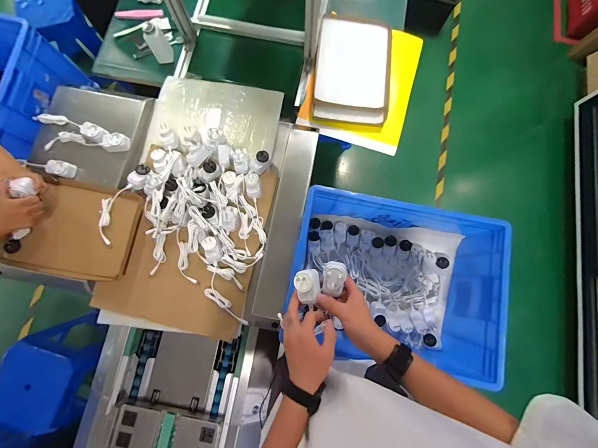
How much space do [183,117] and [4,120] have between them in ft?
1.59

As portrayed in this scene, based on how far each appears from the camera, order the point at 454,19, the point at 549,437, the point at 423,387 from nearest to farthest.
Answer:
the point at 549,437, the point at 423,387, the point at 454,19

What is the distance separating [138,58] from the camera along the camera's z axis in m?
0.93

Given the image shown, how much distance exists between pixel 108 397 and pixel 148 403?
15.2 centimetres

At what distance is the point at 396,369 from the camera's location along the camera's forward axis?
1.513 ft

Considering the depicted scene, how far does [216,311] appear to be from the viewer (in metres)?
0.74

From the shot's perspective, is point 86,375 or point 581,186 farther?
point 581,186

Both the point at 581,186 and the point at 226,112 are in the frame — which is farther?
the point at 581,186

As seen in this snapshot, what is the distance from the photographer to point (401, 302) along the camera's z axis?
87.3 centimetres

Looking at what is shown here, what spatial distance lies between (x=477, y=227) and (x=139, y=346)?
3.780 feet

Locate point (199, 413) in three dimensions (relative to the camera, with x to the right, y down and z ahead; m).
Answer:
(-0.331, 0.627, 0.868)

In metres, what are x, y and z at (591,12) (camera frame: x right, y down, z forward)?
(1.828, -1.322, 1.634)

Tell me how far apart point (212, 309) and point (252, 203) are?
0.32m

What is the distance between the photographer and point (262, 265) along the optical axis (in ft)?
2.45

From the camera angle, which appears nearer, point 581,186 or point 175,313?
point 175,313

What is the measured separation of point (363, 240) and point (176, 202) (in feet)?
1.97

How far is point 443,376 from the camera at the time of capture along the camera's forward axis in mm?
444

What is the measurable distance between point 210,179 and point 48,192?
0.45 metres

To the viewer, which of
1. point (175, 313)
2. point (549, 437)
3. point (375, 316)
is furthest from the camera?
point (375, 316)

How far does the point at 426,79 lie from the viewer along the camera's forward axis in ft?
5.28

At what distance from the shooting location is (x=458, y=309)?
81.8 centimetres

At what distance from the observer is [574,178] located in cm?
154.9

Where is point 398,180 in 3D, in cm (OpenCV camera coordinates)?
(63.7, -27.6, 166.9)
